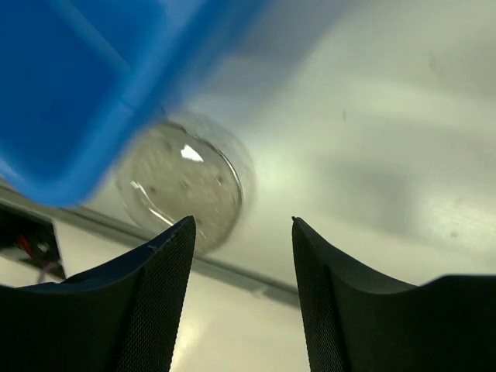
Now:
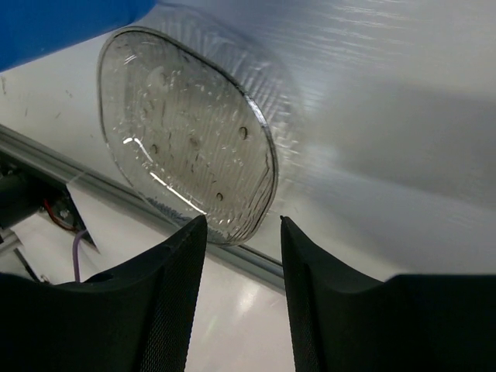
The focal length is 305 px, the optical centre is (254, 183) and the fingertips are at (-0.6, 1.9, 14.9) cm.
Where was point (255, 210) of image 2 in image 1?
[224, 229]
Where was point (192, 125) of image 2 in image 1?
[184, 176]
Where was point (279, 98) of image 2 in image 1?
[242, 163]
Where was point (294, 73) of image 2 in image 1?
[251, 150]
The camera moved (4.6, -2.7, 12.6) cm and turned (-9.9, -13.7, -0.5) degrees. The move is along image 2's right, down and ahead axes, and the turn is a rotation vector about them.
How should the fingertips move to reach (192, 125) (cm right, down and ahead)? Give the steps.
Match in image 1: (184, 176)
Lens distortion: small
With the camera's turn undone = (184, 176) rotated by (9.9, 13.7, 0.5) degrees = (258, 123)
Disparity in x = 258 − 192 = 66 px
Pixels from centre = 258 − 254 = 4 px
Depth = (focal length × move right − pixels from centre × move ahead) ÷ disparity = (305 × 4.6 − 4 × 12.6) ÷ 66 = (1403 − 50.4) ÷ 66 = 1352.6 ÷ 66 = 20.5 cm
Right of the camera = (x − centre x) × depth ÷ focal length = (192 − 254) × 20.5 ÷ 305 = -4.2 cm
Down from the camera = (y − centre y) × depth ÷ focal length = (125 − 183) × 20.5 ÷ 305 = -3.9 cm
From the fingertips = (right, down, depth) − fingertips = (-4.2, -3.9, 20.5) − (-0.6, 1.9, 14.9) = (-3.6, -5.8, 5.6) cm
Between the fingers? no
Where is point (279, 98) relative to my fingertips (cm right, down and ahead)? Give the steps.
Match in image 1: (242, 163)
Lens distortion: small
With the camera's turn undone = (242, 163) rotated by (9.9, 13.7, 0.5) degrees = (317, 108)
Disparity in x = 317 − 279 = 38 px
Pixels from centre = 317 − 254 = 63 px
Depth = (focal length × move right − pixels from centre × move ahead) ÷ disparity = (305 × 4.6 − 63 × 12.6) ÷ 38 = (1403 − 793.8) ÷ 38 = 609.2 ÷ 38 = 16.0 cm
Right of the camera = (x − centre x) × depth ÷ focal length = (279 − 254) × 16.0 ÷ 305 = 1.3 cm
Down from the camera = (y − centre y) × depth ÷ focal length = (98 − 183) × 16.0 ÷ 305 = -4.5 cm
From the fingertips = (right, down, depth) − fingertips = (1.3, -4.5, 16.0) − (-0.6, 1.9, 14.9) = (1.9, -6.4, 1.1) cm
Between the fingers? no
